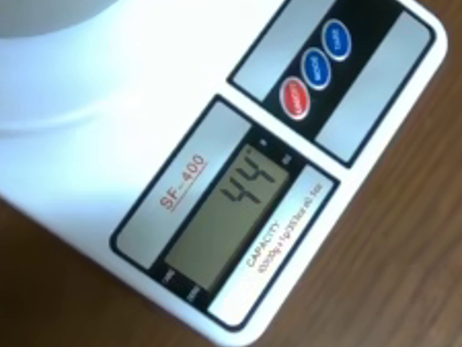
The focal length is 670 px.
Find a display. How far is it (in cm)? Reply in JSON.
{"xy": [243, 196], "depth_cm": 23.7}
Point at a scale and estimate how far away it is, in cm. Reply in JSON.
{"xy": [179, 126], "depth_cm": 23.6}
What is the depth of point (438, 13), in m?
0.28
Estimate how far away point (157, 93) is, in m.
0.24
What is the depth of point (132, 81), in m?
0.23
